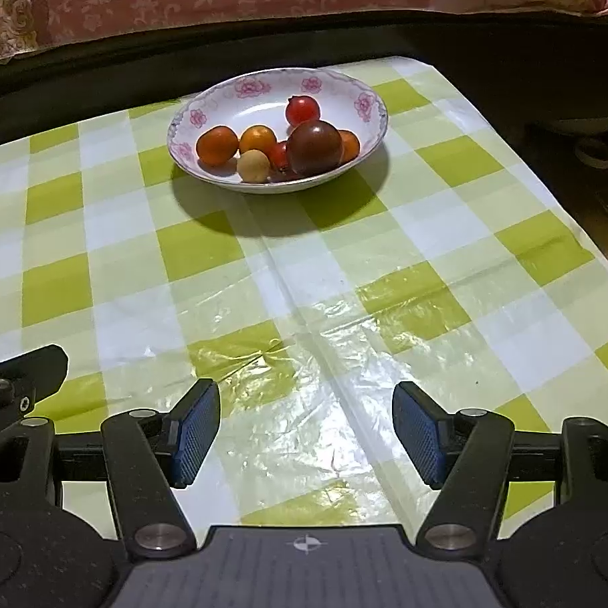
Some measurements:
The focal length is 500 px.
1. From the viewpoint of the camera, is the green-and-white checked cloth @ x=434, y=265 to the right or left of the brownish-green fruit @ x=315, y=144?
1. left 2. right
2. right
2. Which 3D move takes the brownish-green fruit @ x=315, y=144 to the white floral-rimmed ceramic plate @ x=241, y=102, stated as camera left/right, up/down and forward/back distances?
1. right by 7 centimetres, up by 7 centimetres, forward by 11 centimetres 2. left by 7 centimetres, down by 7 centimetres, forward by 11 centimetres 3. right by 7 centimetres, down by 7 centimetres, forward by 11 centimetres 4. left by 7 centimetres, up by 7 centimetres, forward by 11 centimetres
4. left by 7 centimetres, up by 7 centimetres, forward by 11 centimetres
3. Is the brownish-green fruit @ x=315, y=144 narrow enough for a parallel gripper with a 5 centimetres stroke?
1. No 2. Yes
2. Yes
